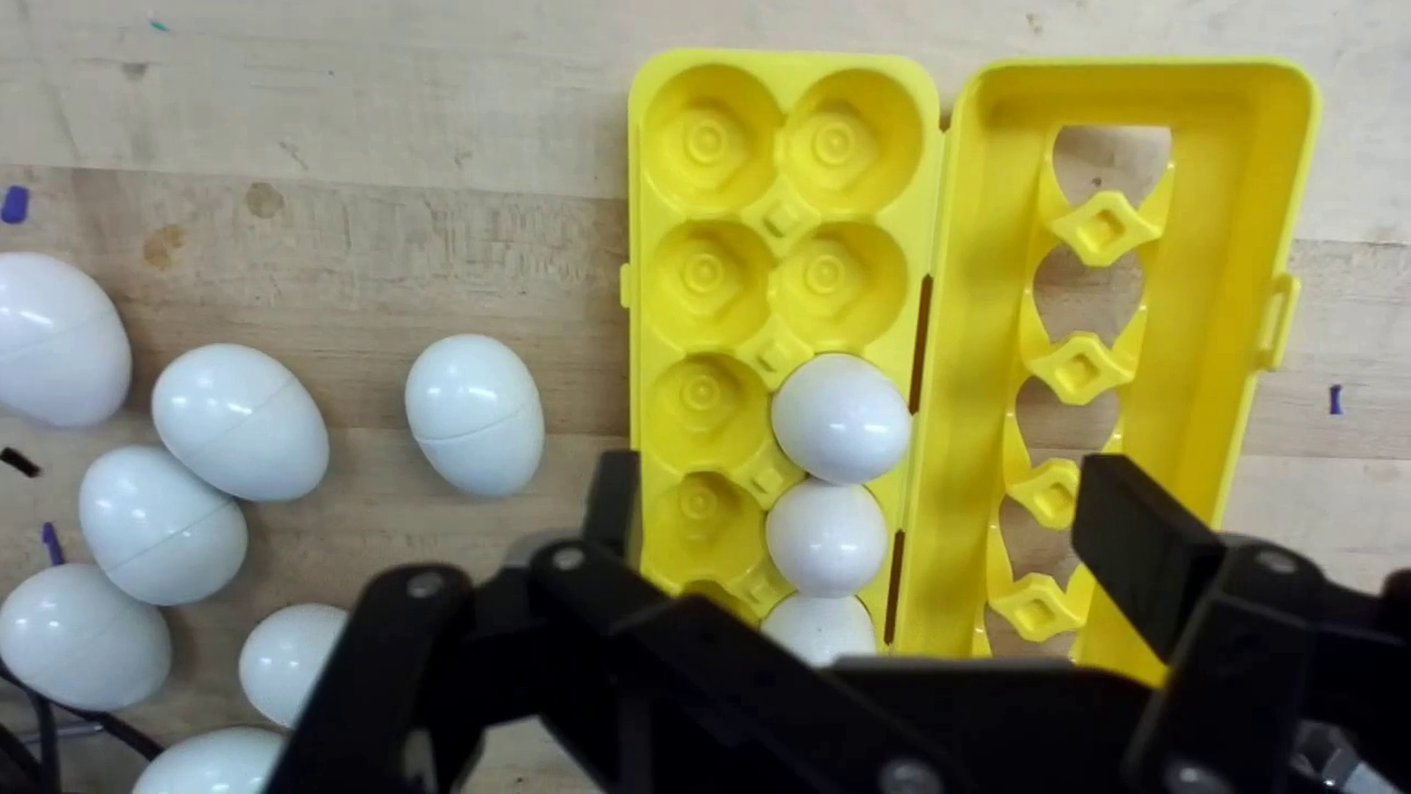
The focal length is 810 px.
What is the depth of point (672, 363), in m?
0.29
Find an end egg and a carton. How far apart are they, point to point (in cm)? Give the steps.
End egg: pixel (842, 418), depth ≈ 27.5 cm
Carton: pixel (706, 164), depth ≈ 29.1 cm
Offset across the image ≈ 10.2 cm
Depth offset = 29.1 − 27.5 = 1.6 cm
Distance = √(offset across the image² + depth offset²) = √(10.2² + 1.6²) = 10.3 cm
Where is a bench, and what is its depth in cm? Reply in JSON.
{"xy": [441, 254], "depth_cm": 29.7}
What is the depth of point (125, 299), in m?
0.29
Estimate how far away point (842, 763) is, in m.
0.07
